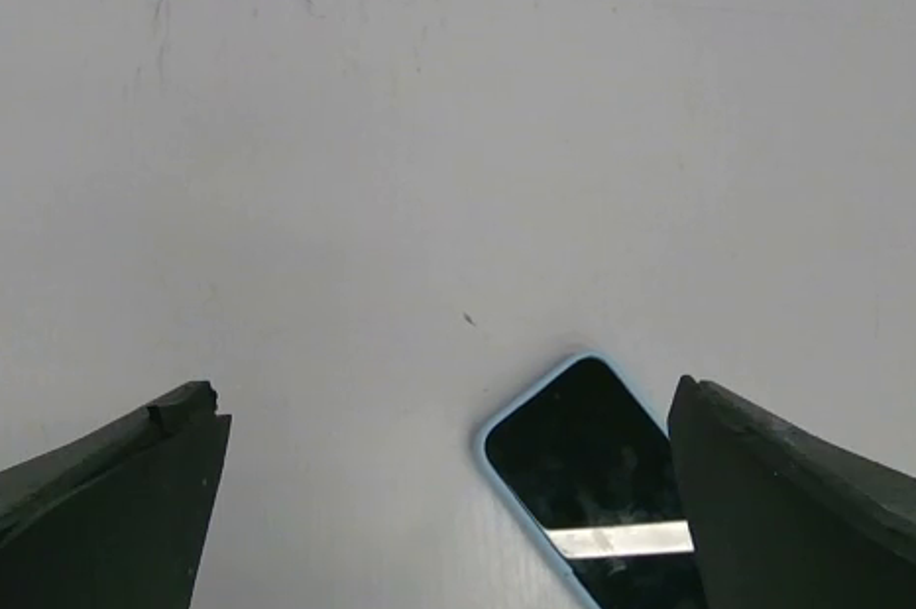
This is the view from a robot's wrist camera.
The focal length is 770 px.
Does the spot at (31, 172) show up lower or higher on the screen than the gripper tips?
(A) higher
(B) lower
A
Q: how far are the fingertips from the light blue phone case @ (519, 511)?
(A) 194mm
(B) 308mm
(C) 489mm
A
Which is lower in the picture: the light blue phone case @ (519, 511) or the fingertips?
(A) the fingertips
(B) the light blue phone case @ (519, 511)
B
